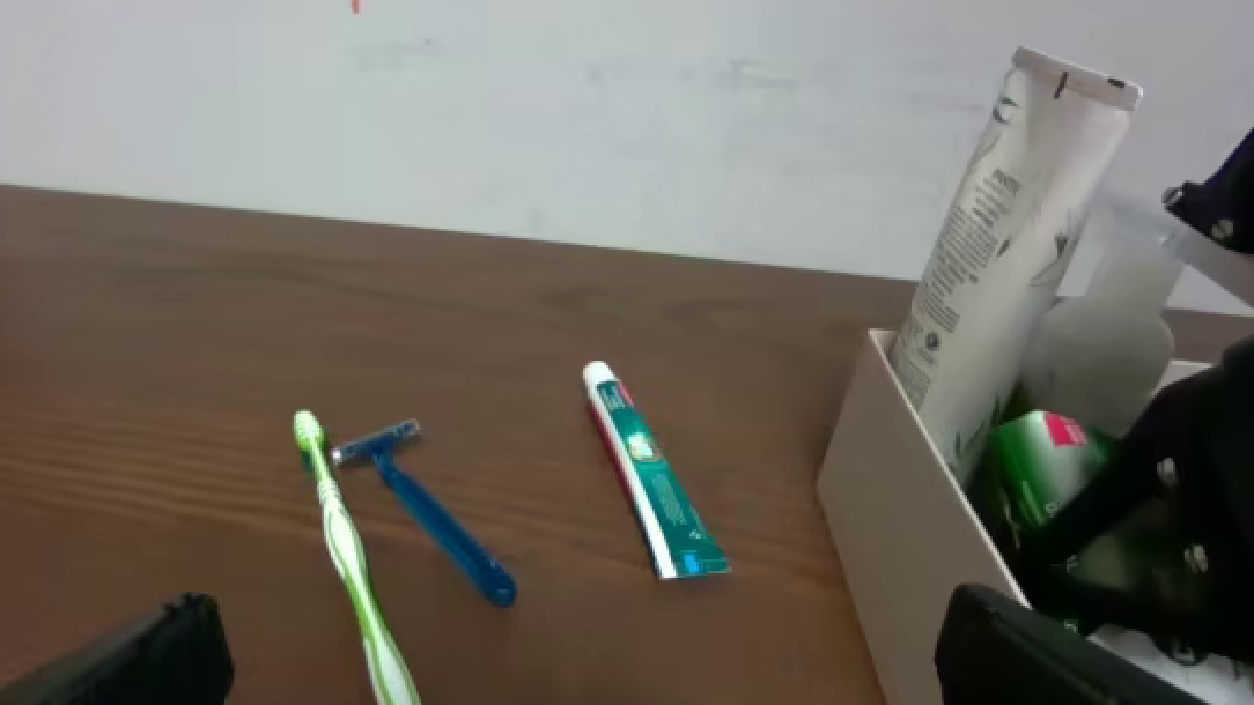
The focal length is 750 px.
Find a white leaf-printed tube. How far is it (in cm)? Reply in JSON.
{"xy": [1060, 114], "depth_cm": 24.5}
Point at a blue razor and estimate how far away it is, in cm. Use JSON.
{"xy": [371, 449], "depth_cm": 37.1}
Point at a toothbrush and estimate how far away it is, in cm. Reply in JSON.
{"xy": [392, 685], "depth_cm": 25.5}
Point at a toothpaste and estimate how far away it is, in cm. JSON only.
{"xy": [681, 544], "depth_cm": 32.6}
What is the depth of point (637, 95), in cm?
55.4
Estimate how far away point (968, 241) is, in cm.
27.7
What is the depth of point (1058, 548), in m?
0.213
